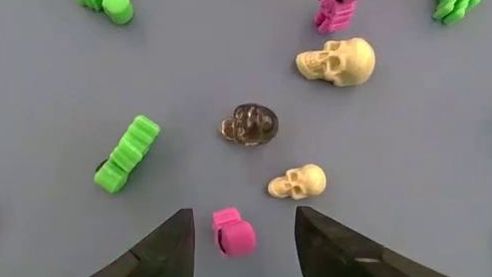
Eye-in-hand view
Q: Which horizontal direction in the frame leads the cream skull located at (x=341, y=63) to the pink bone trinket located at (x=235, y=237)?
A. right
B. left
A: B
Q: Given the pink bone trinket, is the cream skull down or up from it in the picture?
A. down
B. up
A: B
